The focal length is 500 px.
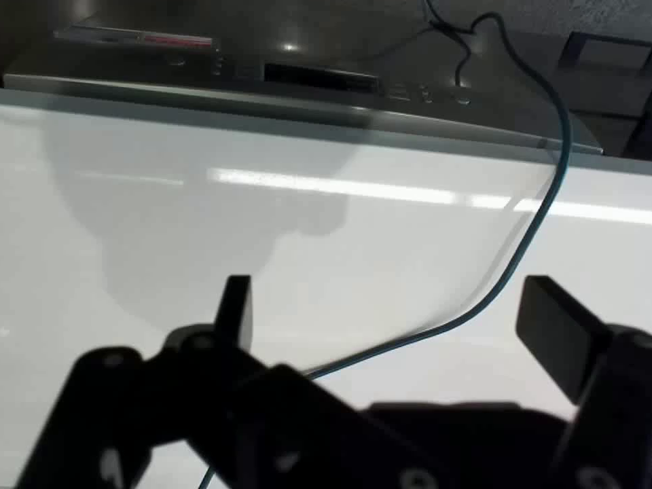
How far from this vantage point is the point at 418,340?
587mm

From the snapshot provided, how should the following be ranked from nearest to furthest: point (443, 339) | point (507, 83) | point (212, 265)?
point (212, 265)
point (443, 339)
point (507, 83)

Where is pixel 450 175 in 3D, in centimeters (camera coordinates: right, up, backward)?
(11.5, 6.4, -47.5)

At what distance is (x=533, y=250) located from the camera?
0.54m

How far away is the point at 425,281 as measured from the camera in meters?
0.55

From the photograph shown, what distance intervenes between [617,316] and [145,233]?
53.7 centimetres

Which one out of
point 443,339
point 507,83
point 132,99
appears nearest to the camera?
point 132,99

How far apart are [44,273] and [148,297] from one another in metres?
0.11

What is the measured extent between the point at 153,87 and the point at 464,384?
1.689 ft

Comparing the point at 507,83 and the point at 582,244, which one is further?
the point at 507,83

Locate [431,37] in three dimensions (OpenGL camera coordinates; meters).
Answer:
(0.208, 0.412, -1.010)

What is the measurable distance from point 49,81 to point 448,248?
41.5 centimetres

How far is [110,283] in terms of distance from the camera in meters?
0.51

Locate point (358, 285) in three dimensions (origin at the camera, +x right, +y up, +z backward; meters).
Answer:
(0.035, -0.045, -0.544)

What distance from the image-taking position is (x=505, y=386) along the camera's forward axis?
67.2 centimetres

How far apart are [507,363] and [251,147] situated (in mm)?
428

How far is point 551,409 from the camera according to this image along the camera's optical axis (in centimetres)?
70.9

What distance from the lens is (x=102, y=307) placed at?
53.1cm

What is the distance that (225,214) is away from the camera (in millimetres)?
478

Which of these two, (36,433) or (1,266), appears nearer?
(1,266)

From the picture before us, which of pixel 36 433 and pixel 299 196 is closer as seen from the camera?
pixel 299 196

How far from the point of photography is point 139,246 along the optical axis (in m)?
0.49

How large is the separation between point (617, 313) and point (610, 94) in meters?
0.37
